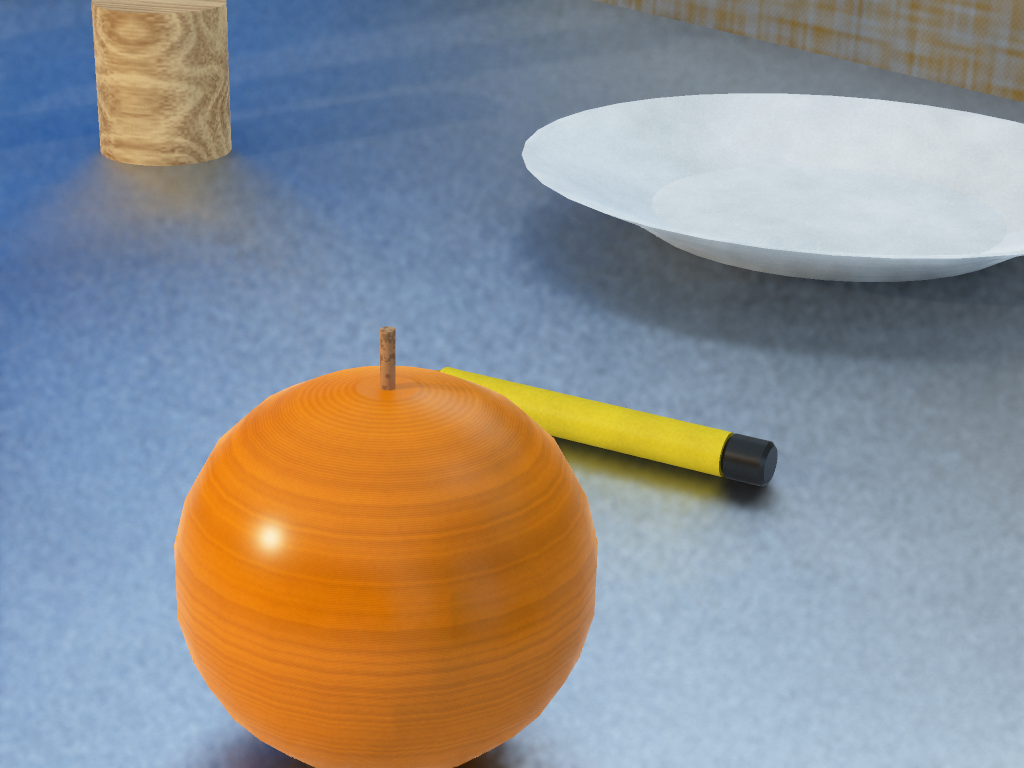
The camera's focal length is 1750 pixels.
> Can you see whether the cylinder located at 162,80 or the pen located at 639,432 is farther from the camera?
The cylinder.
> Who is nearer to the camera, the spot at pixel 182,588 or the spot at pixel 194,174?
The spot at pixel 182,588.
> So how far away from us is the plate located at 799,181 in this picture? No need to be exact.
Roughly 25 inches.
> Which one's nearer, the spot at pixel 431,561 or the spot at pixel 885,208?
The spot at pixel 431,561.
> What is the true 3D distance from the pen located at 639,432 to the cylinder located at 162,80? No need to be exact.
Roughly 12 inches.
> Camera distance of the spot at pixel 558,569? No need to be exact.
Roughly 11 inches.
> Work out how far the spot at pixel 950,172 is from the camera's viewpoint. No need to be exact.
Roughly 26 inches.
